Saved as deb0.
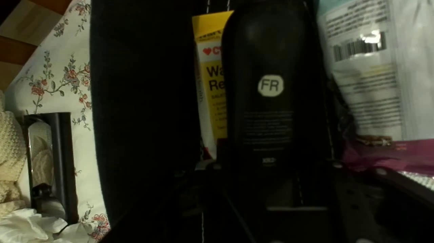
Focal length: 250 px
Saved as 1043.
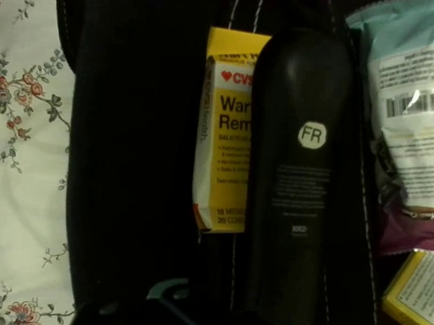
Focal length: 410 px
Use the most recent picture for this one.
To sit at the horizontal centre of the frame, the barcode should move left.
